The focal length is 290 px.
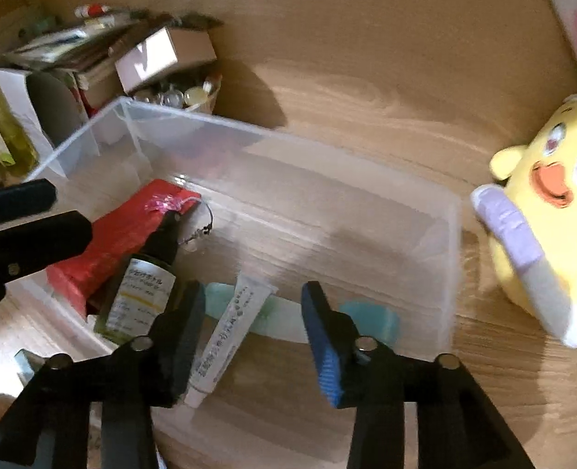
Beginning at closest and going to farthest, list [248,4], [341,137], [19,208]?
[19,208], [248,4], [341,137]

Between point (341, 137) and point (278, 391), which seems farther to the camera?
point (341, 137)

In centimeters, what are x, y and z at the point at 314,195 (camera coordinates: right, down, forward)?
(1.7, -2.6, 19.1)

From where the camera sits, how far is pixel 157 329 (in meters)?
0.083

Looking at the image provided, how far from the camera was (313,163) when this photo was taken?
16.9 centimetres

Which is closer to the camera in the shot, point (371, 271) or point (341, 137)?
point (371, 271)

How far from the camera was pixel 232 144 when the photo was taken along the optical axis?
0.181 metres

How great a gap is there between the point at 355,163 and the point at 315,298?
86 millimetres

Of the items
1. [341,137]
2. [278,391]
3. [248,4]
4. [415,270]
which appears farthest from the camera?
[341,137]

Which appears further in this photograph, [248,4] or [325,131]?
[325,131]

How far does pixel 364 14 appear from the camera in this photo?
7.01 inches

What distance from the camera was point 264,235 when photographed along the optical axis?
21.2 cm

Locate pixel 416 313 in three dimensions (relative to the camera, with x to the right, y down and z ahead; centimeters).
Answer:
(7.1, 4.3, 14.2)

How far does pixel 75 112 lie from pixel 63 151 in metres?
0.104

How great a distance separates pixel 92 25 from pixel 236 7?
0.453ft

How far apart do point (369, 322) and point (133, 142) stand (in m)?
0.228

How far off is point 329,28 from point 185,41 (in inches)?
4.98

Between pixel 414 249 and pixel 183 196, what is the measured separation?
178 mm

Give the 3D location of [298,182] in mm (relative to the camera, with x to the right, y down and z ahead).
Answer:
(7, -34, 187)

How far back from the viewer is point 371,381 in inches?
2.60

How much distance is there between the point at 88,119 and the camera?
0.218m

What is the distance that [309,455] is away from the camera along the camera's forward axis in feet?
0.422

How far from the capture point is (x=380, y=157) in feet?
0.928
